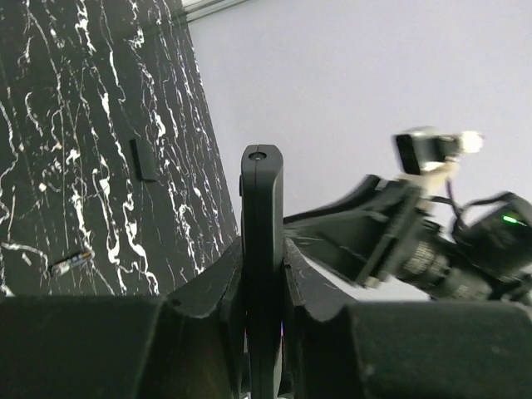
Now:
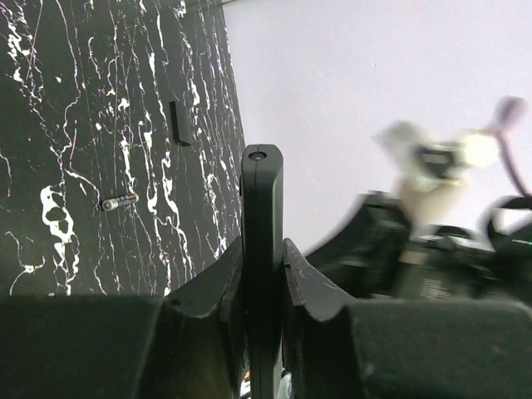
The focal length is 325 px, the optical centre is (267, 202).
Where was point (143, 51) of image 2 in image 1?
[94, 94]
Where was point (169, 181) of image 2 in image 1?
[134, 224]
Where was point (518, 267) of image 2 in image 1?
hidden
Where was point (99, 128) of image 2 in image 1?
[43, 188]
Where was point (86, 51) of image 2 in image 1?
[23, 110]
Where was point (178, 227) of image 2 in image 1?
[146, 270]
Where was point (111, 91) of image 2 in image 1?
[57, 145]
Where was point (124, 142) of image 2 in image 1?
[75, 196]
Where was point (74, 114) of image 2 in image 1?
[11, 180]
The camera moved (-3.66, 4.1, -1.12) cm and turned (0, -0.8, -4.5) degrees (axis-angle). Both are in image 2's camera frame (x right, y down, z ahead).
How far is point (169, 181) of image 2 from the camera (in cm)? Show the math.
Match in image 1: (134, 224)
Lens distortion: small
With the camera's turn undone = (134, 224) rotated by (0, 0.8, 4.5) degrees = (138, 214)
Shift in y = 214 - 181 = 33 px
Pixels from centre = 214 - 202 = 12 px
Depth = (focal length · move down - pixels from centre · move ahead) / shift = (325 · 4.1 - 12 · (-1.12)) / 33 = (1332.5 - (-13.44)) / 33 = 1345.94 / 33 = 40.8 cm
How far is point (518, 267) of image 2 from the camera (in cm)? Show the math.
Match in image 1: hidden, so can't triangulate
Depth ≈ 20.9 cm
